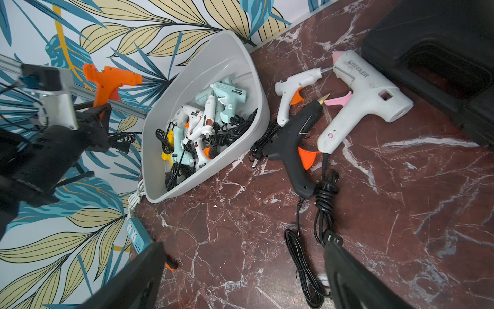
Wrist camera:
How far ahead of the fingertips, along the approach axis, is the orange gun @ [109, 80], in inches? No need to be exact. 13
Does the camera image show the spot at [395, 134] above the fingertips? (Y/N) Y
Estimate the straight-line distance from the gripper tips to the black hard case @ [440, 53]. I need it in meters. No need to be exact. 0.35
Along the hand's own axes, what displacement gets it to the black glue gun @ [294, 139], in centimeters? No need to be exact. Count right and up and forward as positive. [10, -5, 27]
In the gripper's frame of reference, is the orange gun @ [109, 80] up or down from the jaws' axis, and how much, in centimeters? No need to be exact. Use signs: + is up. 5
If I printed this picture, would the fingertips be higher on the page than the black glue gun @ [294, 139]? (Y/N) N
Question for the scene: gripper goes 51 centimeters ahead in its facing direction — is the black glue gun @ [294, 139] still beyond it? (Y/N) N
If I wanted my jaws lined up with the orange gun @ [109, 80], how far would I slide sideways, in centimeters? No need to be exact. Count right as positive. -29
